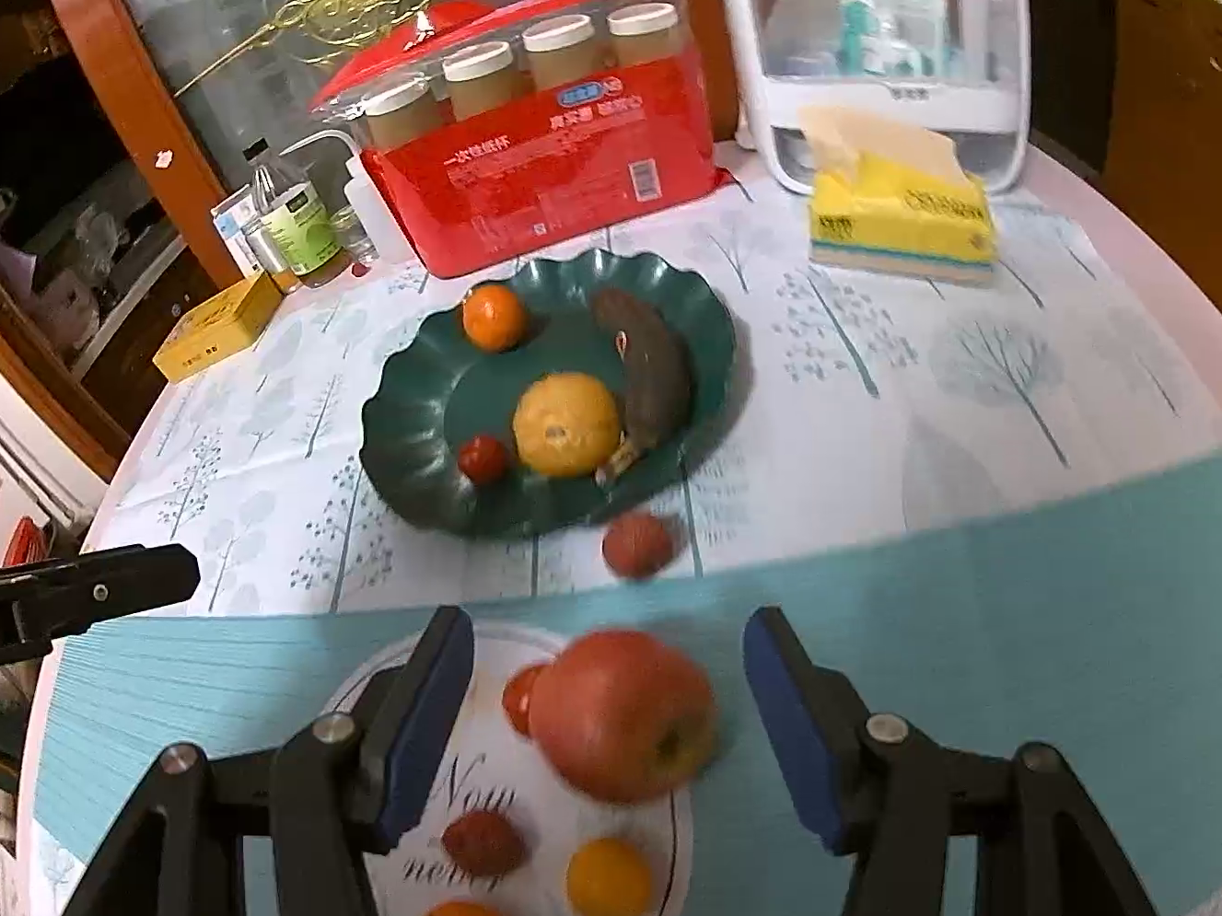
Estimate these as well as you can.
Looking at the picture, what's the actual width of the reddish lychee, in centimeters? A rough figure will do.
3
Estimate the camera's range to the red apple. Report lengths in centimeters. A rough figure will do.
16
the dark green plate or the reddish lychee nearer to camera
reddish lychee
